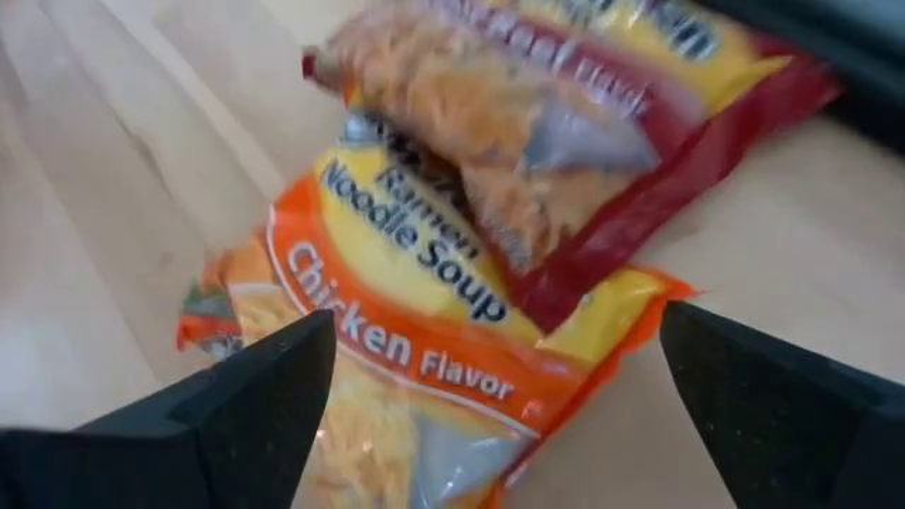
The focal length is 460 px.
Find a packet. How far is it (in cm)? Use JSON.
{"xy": [460, 386], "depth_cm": 11.6}
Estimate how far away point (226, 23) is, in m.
0.229
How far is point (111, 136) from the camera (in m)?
0.227
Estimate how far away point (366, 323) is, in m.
0.121
